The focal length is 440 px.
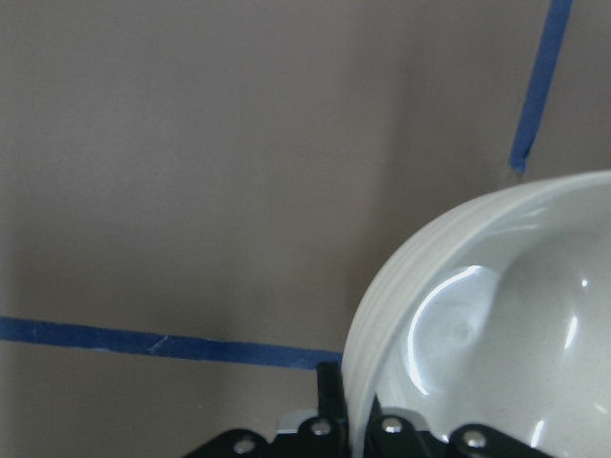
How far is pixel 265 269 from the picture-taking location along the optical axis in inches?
7.31

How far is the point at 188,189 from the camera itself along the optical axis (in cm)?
17.5

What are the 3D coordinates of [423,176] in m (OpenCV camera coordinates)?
(0.049, -0.023, 0.187)

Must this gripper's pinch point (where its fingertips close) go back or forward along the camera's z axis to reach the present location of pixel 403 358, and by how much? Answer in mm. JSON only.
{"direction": "forward", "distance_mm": 29}

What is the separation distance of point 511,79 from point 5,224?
210 millimetres

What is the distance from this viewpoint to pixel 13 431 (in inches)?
7.25

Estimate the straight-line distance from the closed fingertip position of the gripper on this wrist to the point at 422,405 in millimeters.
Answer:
53

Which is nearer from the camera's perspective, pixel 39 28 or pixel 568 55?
pixel 39 28

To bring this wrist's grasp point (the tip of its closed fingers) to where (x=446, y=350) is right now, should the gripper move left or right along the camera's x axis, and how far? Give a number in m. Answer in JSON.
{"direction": "right", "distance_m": 0.049}

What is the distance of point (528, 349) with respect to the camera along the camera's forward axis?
196 millimetres

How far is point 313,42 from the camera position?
0.171 metres

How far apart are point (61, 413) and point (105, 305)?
5.2cm

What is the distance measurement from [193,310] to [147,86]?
0.090 meters

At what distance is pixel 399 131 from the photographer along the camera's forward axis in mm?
182

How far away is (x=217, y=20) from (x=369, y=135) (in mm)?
73

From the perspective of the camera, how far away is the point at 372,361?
12.5cm

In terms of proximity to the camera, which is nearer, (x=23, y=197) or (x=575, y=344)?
(x=23, y=197)

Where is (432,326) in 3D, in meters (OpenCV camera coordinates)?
(0.055, 0.042, 0.194)

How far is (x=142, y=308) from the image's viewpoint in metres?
0.182

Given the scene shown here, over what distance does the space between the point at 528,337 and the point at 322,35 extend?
155 mm

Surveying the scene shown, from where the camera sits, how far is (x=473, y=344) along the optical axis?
0.199 m

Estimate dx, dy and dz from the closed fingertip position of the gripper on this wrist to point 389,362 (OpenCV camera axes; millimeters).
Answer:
(22, -2, 25)

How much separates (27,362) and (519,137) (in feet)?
0.740

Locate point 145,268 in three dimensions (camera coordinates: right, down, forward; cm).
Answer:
(-6.6, 1.5, 17.9)
